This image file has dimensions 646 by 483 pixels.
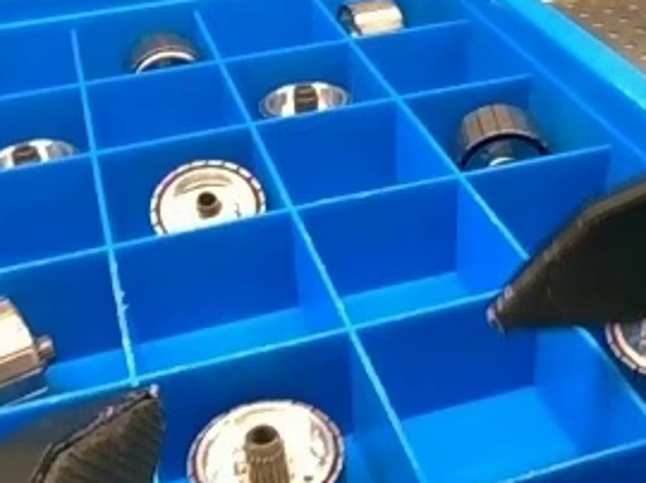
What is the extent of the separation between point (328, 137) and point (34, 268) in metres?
0.11

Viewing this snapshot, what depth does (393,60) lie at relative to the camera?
1.215 ft

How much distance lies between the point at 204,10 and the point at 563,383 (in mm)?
233

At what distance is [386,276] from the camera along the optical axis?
0.29 metres

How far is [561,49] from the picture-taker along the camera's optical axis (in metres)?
0.31

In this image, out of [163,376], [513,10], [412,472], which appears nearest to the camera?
[412,472]

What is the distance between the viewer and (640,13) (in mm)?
481

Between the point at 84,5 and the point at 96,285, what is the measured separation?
16.8 centimetres

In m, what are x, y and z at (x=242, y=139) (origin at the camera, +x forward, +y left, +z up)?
(0.312, 0.025, 0.033)

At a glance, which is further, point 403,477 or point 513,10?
point 513,10

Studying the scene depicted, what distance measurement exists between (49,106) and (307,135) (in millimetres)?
93

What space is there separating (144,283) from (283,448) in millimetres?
79

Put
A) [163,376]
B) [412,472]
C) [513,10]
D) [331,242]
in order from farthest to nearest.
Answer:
[513,10] > [331,242] > [163,376] > [412,472]

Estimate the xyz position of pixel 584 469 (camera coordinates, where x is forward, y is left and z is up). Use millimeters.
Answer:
(186, -53, -46)

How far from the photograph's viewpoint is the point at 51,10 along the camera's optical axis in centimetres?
38.4

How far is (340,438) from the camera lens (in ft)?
0.69

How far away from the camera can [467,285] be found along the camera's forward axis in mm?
282

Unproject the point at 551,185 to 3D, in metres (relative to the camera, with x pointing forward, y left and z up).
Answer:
(0.287, -0.070, 0.017)

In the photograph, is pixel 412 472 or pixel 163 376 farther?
pixel 163 376

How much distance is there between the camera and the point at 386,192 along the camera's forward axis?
278 millimetres

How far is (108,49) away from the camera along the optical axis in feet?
1.26

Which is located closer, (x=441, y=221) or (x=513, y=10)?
(x=441, y=221)

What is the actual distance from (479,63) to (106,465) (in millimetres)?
303
